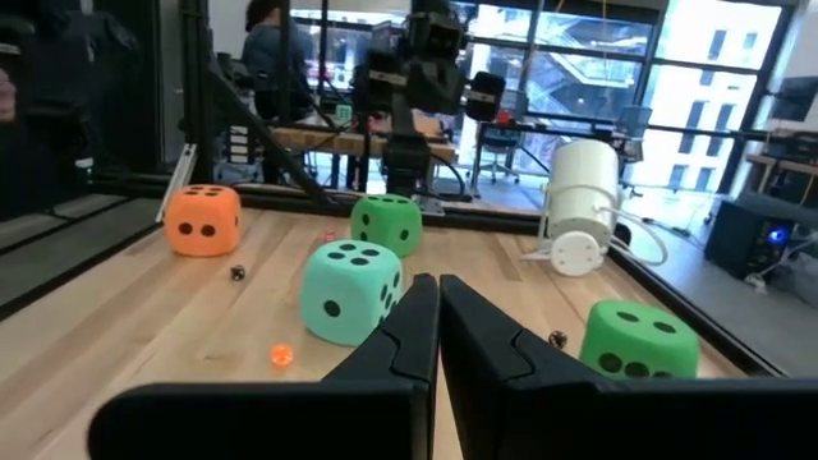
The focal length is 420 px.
the teal die at pixel (350, 294) forward offset from fingertips along the gripper's axis = 23.6 cm
lateral correction for the teal die at pixel (350, 294) = left by 6.2 cm
